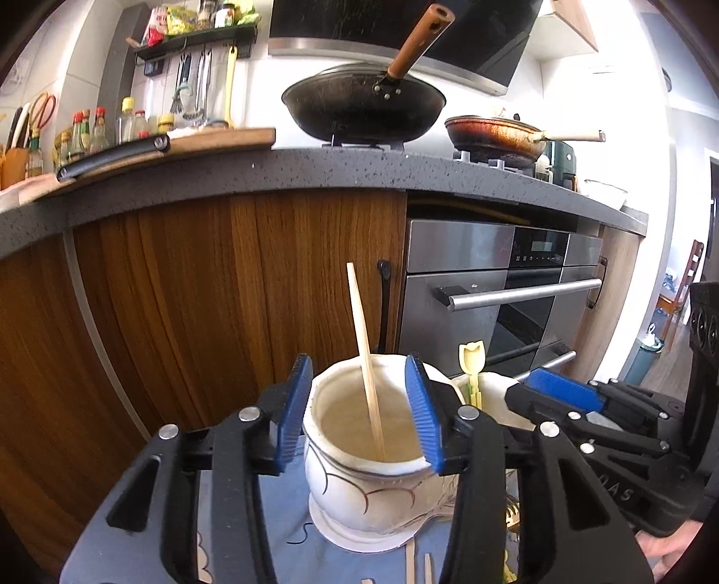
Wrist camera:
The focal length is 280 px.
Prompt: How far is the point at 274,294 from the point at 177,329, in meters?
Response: 0.146 m

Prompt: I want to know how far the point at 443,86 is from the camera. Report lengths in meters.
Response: 0.768 m

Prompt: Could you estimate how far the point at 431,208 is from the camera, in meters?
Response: 0.373 m

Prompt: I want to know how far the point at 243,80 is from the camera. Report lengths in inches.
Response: 24.0 in

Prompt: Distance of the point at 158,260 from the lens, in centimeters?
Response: 27.2 cm

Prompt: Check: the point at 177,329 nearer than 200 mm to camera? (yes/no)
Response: no

